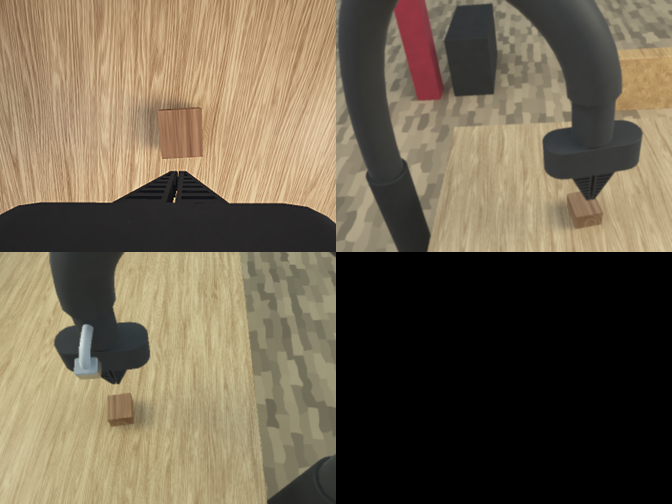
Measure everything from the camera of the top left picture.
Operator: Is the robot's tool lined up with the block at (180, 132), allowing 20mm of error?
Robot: No
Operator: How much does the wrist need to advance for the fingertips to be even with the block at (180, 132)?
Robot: Something like 46mm.
